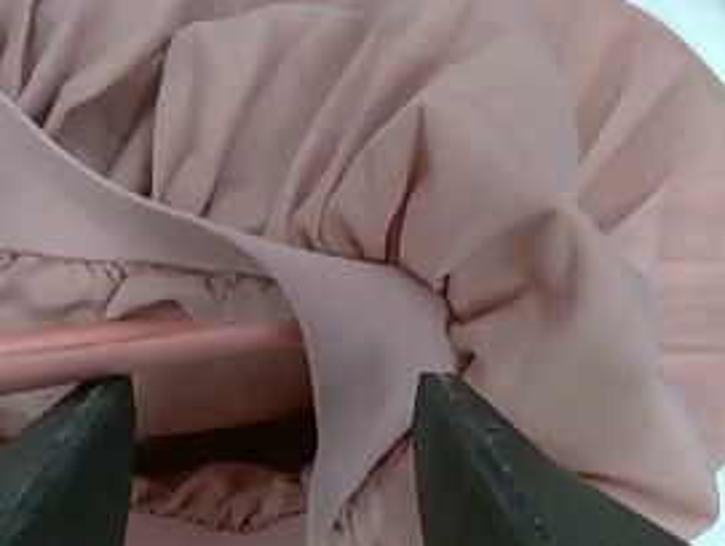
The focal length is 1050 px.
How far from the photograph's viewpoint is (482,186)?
7.26 inches

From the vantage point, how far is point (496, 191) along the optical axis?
18.4cm

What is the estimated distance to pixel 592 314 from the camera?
0.183 meters

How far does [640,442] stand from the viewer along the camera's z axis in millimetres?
184
